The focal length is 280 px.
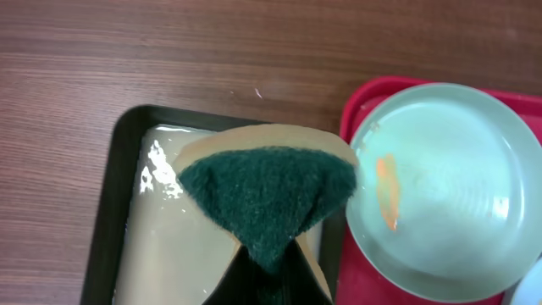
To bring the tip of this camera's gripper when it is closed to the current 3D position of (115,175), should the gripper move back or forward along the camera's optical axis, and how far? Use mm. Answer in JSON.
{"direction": "forward", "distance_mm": 123}

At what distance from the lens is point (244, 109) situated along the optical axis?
0.851ft

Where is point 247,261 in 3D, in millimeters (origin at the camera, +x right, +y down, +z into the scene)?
(-7, 30, 75)

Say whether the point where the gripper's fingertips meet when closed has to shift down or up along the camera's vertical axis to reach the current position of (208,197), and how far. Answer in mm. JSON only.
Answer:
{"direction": "up", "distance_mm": 21}

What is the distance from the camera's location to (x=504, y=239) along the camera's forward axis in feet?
0.811

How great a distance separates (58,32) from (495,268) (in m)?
0.460

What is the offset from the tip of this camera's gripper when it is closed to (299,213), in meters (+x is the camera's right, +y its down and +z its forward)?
(0.009, -0.016, -0.015)

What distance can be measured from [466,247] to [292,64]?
0.765 ft

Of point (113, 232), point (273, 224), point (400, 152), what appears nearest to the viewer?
point (273, 224)

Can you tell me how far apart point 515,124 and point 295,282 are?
0.286m

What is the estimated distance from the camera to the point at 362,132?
0.247 m

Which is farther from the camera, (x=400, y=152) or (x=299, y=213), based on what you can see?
(x=400, y=152)

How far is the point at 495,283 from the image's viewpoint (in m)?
0.235

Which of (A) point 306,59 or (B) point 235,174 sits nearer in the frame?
(B) point 235,174

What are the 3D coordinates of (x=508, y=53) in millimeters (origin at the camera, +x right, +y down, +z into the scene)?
(238, -100, 273)

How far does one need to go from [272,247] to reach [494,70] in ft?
1.031

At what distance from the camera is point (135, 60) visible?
0.857ft

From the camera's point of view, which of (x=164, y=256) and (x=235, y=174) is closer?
(x=235, y=174)

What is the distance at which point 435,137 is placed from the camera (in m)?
0.256

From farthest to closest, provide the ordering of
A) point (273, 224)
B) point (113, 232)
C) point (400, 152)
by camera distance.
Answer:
point (400, 152) > point (113, 232) > point (273, 224)

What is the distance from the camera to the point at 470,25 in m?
0.275

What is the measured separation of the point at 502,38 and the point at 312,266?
294mm

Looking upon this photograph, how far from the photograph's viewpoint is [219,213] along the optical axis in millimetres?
80

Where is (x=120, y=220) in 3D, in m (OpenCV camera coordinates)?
(-0.128, 0.057, 0.231)

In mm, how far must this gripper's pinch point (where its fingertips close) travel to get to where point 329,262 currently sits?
145

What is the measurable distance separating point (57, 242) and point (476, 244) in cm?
37.7

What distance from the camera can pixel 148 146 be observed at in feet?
0.814
